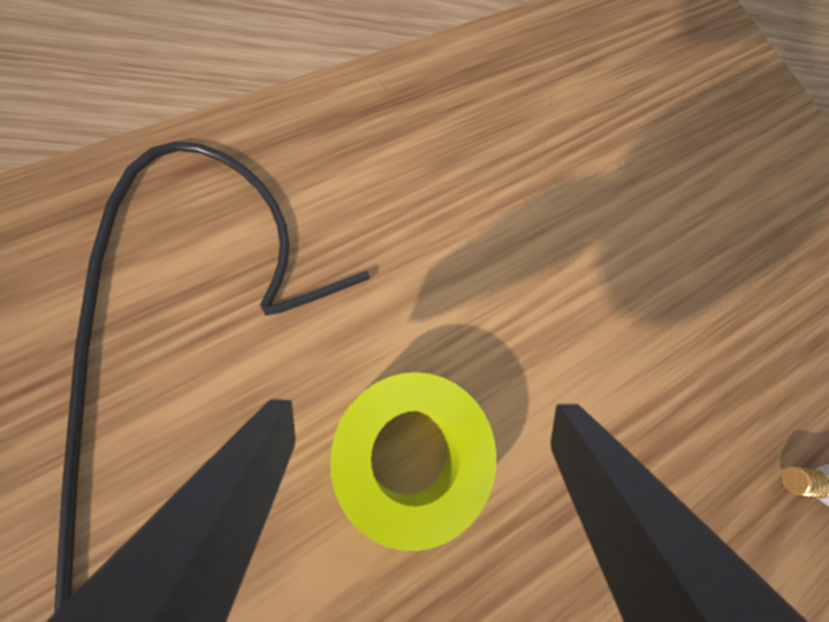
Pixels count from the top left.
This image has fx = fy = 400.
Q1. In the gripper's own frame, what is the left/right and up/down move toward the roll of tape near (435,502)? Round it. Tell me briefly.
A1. The move is 0 centimeters right and 4 centimeters down.

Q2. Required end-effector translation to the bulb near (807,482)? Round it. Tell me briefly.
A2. Shift 16 centimeters right, 6 centimeters down and 4 centimeters forward.

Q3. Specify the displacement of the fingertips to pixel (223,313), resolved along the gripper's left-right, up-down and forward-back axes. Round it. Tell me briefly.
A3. You'd move 8 centimeters left, 1 centimeter up and 5 centimeters forward.

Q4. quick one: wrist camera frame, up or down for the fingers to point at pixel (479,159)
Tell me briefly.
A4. Go up to aim at pixel (479,159).

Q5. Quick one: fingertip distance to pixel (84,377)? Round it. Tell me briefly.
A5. It's 12 centimeters.

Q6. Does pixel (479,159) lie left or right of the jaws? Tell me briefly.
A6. Right, as far as I can tell.

